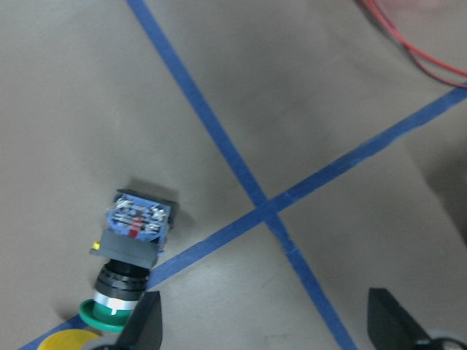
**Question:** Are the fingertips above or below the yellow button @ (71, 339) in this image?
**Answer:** above

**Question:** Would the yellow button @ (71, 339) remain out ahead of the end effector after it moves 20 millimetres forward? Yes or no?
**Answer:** yes

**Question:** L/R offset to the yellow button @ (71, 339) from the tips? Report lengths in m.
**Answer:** left 0.111 metres

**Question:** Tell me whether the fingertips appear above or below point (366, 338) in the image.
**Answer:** above

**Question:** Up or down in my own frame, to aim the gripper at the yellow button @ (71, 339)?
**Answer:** down

